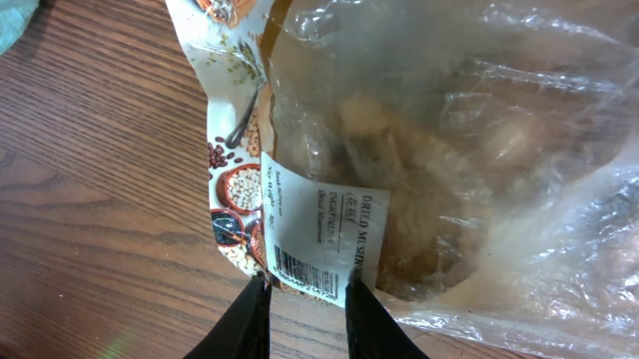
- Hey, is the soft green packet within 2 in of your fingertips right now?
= Nope
